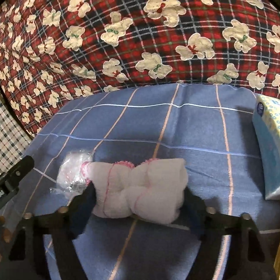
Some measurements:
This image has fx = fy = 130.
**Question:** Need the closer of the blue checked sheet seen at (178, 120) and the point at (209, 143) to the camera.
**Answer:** the point at (209, 143)

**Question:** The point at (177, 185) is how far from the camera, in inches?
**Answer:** about 3.5 in

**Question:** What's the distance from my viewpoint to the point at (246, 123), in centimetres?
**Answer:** about 15.2 cm

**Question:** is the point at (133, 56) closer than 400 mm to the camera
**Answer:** yes

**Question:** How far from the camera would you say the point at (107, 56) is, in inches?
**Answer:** about 9.9 in

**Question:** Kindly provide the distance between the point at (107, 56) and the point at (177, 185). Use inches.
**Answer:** about 11.6 in

